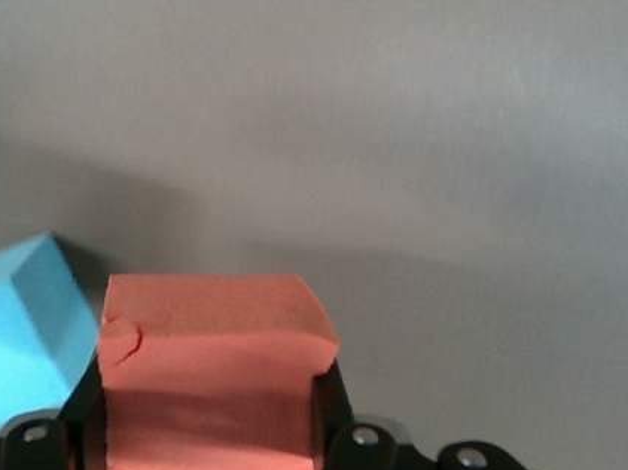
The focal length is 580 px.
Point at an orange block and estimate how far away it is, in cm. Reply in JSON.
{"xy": [209, 357], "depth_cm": 13.4}
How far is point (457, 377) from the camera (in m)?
0.311
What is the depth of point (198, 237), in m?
0.285
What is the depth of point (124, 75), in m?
0.264
